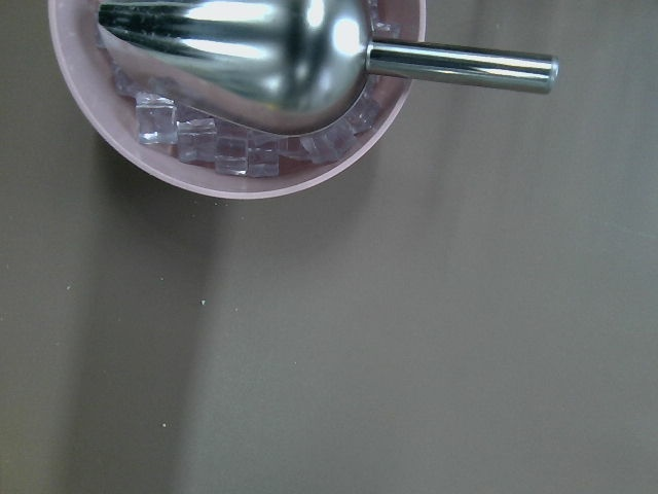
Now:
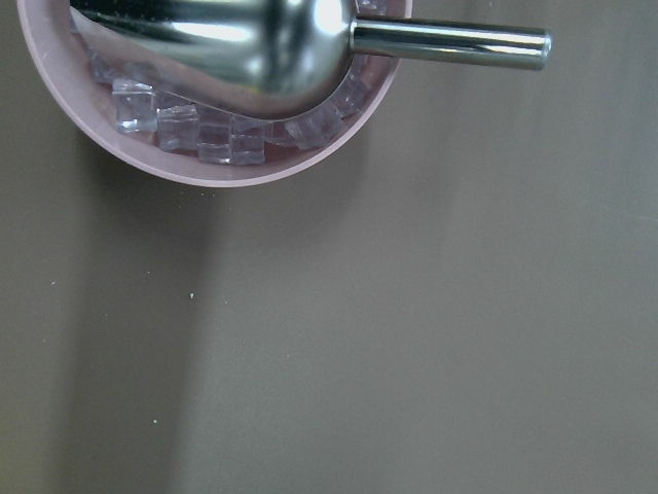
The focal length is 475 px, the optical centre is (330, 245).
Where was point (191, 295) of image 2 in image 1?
[203, 302]
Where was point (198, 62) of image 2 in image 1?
[220, 79]
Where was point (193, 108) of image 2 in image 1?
[212, 122]
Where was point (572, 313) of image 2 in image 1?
[572, 327]
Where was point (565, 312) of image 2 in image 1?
[566, 326]
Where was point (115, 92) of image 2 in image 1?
[138, 105]
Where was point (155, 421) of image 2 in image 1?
[163, 424]
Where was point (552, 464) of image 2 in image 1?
[551, 475]
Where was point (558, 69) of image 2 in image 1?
[562, 90]
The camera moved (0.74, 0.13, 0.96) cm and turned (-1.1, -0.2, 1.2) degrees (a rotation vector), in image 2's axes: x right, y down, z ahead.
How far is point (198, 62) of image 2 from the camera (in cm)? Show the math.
Same point in image 1: (220, 79)
Lens distortion: small
Without the rotation = (220, 79) rotated by (1.1, 0.2, -1.2) degrees = (217, 71)
Disparity in x = 217 - 198 = 19 px
Pixels from centre = 217 - 330 = -113 px
Depth = (focal length · move right - pixels from centre · move ahead) / disparity = (475 · 0.74 - (-113) · 0.96) / 19 = (351.5 - (-108.48)) / 19 = 459.98 / 19 = 24.2 cm
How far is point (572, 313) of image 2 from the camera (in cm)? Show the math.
Same point in image 1: (572, 327)
Lens distortion: small
Without the rotation = (572, 327) rotated by (1.1, 0.2, -1.2) degrees = (575, 313)
Disparity in x = 575 - 572 = 3 px, too small to triangulate
Depth by eye ≈ 37.0 cm
